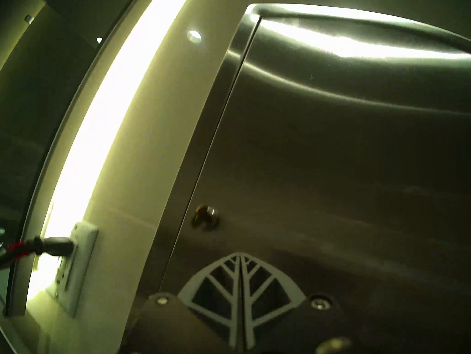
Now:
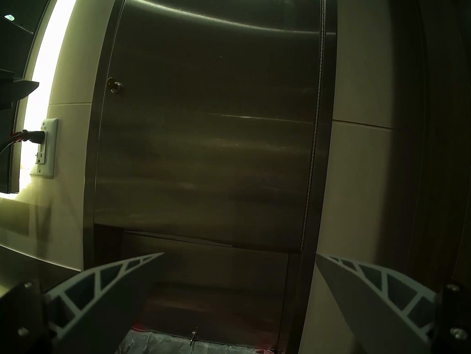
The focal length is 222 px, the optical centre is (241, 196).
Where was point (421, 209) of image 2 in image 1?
out of view
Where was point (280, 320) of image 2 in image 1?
out of view
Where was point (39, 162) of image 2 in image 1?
[58, 284]
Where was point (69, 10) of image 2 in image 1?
[149, 56]
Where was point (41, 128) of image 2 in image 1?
[70, 234]
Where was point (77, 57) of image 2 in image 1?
[147, 139]
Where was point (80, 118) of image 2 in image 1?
[131, 248]
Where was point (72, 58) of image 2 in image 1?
[140, 139]
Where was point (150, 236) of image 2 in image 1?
out of view
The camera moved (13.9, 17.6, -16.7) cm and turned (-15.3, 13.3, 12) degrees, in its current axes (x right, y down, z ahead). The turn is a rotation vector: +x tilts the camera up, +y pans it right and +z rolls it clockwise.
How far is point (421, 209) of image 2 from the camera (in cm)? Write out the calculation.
Match in image 1: out of view, so can't triangulate
Depth by eye ≈ 37.4 cm
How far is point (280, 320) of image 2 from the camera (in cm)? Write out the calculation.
Match in image 1: out of view, so can't triangulate
Depth by eye ≈ 45.6 cm
